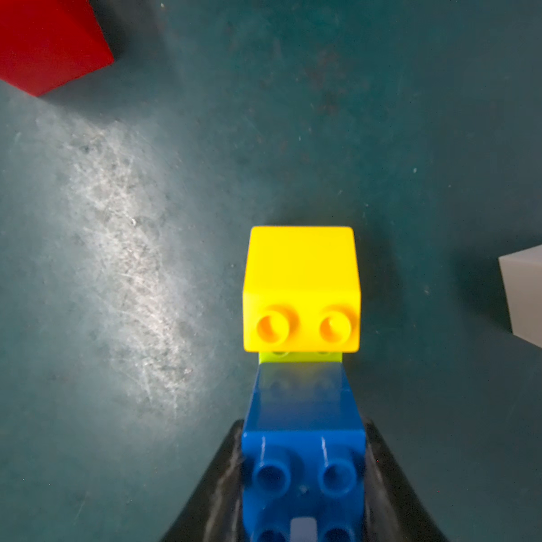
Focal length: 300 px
How wide does the hand have to open to take the yellow brick at (301, 288)?
(a) 3.5 cm
(b) 5.2 cm
(c) 2.4 cm
a
Tell me how far into the scene the blue plastic brick at (304, 433) sits, measured from the camera.
(a) 7.7 cm
(b) 4.0 cm
a
